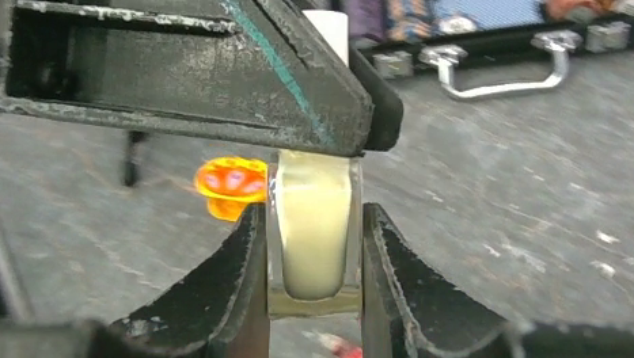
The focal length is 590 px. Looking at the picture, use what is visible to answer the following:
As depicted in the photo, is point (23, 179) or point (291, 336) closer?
point (291, 336)

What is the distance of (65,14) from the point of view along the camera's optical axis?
13.0 centimetres

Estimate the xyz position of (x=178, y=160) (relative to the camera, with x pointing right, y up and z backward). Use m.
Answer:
(-0.123, 0.017, -0.523)

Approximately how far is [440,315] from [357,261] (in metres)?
0.04

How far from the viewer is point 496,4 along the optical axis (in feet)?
1.75

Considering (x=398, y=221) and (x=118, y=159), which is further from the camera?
(x=118, y=159)

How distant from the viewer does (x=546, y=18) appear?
0.51 m

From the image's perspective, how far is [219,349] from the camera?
0.227 ft

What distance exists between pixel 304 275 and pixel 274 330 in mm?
294

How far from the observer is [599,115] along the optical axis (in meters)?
0.47

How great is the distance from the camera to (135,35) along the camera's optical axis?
134 mm

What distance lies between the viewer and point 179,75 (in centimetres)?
13.1

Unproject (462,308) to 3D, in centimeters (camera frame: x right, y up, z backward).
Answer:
(2.1, -1.8, -8.4)

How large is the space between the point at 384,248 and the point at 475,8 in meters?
0.48

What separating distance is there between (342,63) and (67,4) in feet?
0.21

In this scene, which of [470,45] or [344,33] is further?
[470,45]

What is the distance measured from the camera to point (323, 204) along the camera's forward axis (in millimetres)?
118
